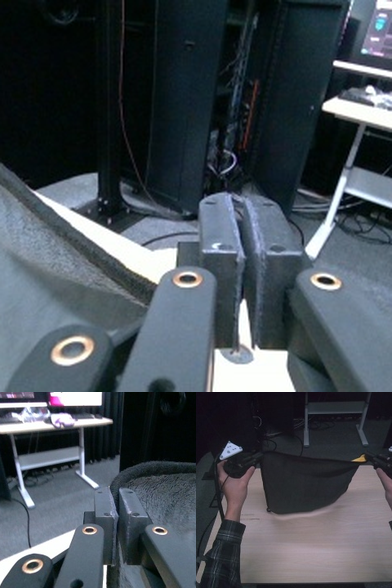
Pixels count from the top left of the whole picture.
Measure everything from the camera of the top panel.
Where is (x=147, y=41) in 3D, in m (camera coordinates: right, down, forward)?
(-0.201, -0.647, 1.486)

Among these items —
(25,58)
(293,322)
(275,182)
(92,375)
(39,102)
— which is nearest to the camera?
(92,375)

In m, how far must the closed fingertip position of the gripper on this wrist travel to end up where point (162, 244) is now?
1.612

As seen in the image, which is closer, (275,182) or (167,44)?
(167,44)

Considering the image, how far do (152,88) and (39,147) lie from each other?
58.9 centimetres

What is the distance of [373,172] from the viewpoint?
6.225 feet

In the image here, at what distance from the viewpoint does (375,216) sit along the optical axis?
2186 mm

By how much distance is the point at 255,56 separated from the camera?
1738 mm

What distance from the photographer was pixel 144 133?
1726mm

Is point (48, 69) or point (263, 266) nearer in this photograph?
point (263, 266)

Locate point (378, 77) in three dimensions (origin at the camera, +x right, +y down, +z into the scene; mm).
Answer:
(876, -569, 1686)

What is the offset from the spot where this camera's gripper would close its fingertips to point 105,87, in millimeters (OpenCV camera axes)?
(-368, -436, 1294)

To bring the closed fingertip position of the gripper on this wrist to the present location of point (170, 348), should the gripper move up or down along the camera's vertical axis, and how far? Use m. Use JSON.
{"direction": "down", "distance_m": 0.016}

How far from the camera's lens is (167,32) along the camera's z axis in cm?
145.1

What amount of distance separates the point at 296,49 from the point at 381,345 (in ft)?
5.734

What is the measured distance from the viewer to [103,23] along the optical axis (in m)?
1.285

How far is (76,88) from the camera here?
1.676 meters

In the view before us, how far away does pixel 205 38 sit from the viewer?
4.529 feet

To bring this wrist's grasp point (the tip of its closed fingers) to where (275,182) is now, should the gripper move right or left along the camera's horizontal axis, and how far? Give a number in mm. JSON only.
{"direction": "right", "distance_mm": 421}

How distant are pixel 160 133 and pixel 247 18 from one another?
639 millimetres

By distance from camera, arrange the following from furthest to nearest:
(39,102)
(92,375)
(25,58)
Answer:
(39,102) → (25,58) → (92,375)

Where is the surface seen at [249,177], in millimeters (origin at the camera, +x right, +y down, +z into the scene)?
(313, -110, 2090)

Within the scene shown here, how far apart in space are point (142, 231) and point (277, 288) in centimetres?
171.8

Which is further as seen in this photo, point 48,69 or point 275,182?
point 275,182

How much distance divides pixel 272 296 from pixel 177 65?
60.35 inches

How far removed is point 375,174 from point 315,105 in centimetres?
58.0

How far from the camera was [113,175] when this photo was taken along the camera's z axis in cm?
166.3
